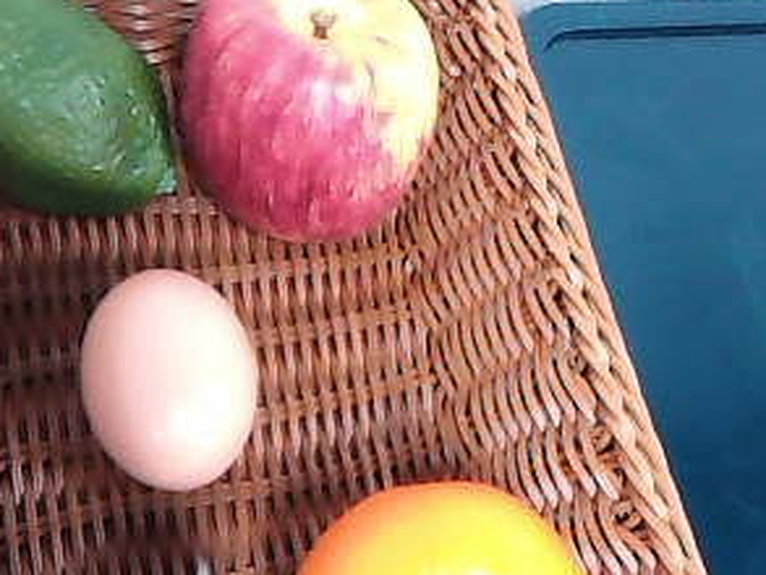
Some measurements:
I'm about to grab the egg. How wide is it? Give it in mm. Just the number.
43
Give me the depth of the basket. Give it in mm. Just the number.
356
